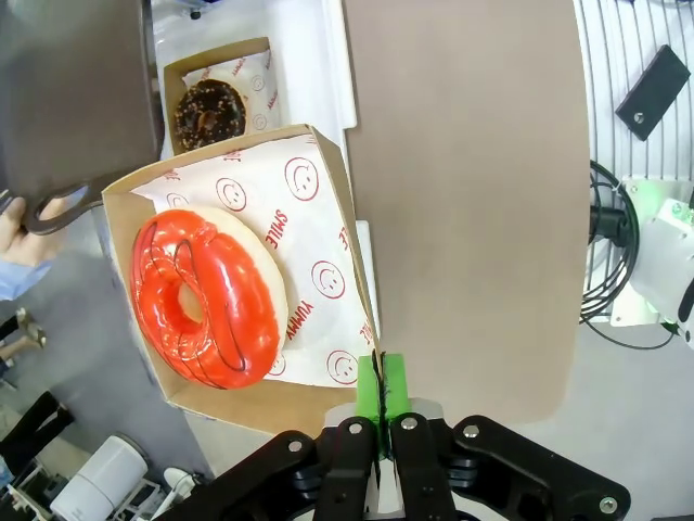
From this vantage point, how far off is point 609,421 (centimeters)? 101.0 cm.
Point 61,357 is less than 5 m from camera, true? Yes.
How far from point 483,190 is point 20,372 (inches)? 170.7 in.
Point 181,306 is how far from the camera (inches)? 6.9 in.
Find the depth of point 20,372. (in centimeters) 284.0 cm.
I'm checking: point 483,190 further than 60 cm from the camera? No.
